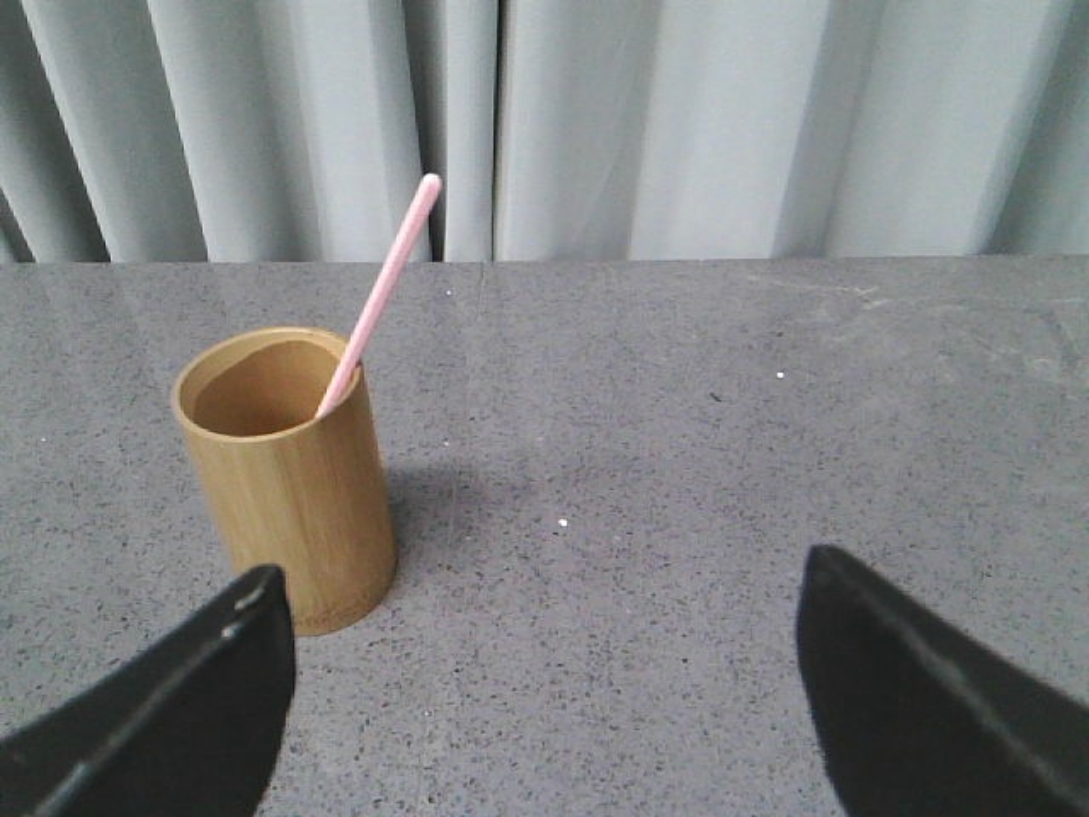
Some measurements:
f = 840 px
What's the actual width across the bamboo cup (cm)?
7.4
The bamboo cup: how long (cm)?
14.8
Quick one: depth of the pale pink chopstick (cm)?
32.4
